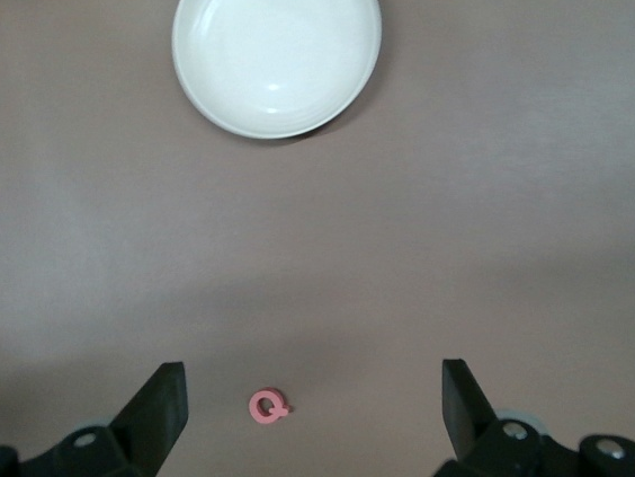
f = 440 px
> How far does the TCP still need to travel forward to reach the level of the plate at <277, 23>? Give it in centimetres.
29.5 centimetres ahead.
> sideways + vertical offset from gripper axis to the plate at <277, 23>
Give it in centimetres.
You'd move 5.2 centimetres left and 21.1 centimetres up.
